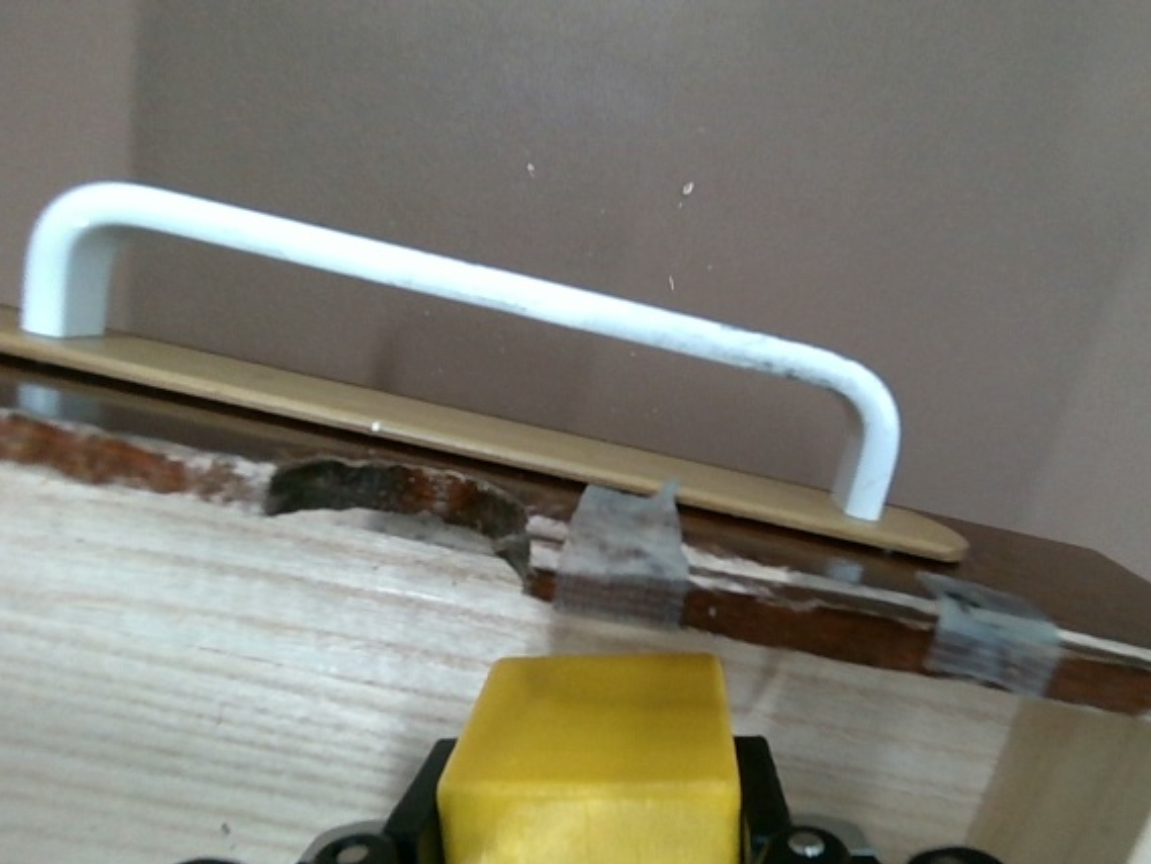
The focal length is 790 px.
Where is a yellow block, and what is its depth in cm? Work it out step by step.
Position in the image: (591, 794)
Endpoints: (441, 813), (737, 813)
Size in the image = 737 - 441 = 296 px
True size ≈ 4.9 cm
Distance from the camera = focal length × true size / size in the image = 790 × 4.9 / 296 = 13.1 cm
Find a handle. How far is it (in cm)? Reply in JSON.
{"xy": [77, 233], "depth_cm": 13.7}
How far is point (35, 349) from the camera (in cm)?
13.2
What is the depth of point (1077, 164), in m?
0.277
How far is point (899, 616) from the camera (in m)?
0.122
